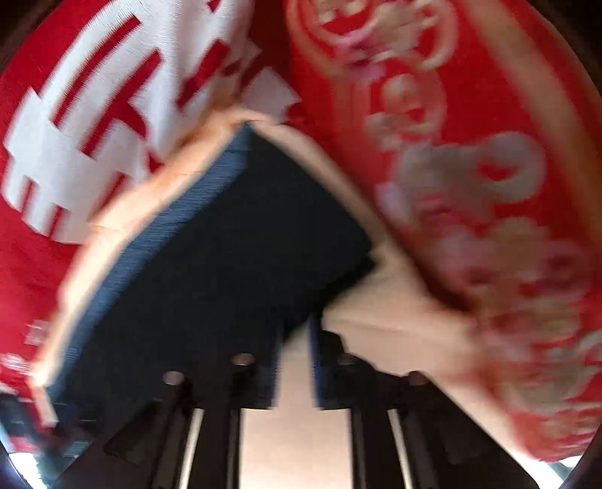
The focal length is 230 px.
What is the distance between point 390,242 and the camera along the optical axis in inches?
6.09

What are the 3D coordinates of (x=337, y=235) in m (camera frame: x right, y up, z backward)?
(0.024, 0.014, -0.138)

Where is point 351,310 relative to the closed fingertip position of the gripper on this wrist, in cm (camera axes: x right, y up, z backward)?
(3.3, 0.4, -1.0)

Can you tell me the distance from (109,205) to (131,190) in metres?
0.03

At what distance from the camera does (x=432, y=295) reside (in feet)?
0.44

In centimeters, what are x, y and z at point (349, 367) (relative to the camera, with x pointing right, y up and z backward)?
(1.7, -3.6, -6.9)

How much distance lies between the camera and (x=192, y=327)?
0.439 ft

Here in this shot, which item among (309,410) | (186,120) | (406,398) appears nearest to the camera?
(406,398)

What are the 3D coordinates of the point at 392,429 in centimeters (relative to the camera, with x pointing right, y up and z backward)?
(2.4, -4.3, -4.3)

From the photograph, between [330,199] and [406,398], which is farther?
[330,199]

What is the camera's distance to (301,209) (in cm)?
14.5

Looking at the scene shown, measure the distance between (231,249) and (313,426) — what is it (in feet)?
0.41

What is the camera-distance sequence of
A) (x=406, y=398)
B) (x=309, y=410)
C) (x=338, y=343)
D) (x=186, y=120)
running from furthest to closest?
(x=186, y=120) > (x=309, y=410) > (x=338, y=343) > (x=406, y=398)

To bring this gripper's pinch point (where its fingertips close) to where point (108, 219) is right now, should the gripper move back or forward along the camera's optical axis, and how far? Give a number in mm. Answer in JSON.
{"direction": "forward", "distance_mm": 66}

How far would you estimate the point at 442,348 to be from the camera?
0.12m

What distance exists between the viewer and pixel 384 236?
0.515 ft

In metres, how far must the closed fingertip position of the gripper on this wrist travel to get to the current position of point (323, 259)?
0.04

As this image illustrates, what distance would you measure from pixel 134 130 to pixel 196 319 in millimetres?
195

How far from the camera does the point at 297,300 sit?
0.426 ft

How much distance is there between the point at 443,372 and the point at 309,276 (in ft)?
0.35

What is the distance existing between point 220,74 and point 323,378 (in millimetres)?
251

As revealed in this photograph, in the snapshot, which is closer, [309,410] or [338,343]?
[338,343]

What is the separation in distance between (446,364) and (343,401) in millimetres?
98

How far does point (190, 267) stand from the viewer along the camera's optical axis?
0.471 feet

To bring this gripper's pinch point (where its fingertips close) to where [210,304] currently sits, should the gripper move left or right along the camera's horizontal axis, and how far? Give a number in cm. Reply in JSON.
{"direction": "left", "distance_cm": 5.6}

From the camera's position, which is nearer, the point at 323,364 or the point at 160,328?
the point at 323,364

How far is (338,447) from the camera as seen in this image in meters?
0.11
